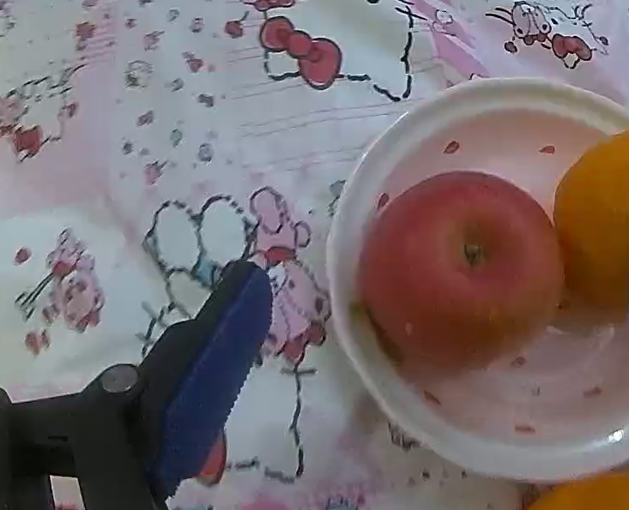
distance camera pixel 172,387
Roughly is fine. Answer: ~84 mm
distance camera pixel 258,201
Roughly is fine. Answer: ~260 mm
distance camera pixel 68,206
Roughly is fine. Answer: ~263 mm
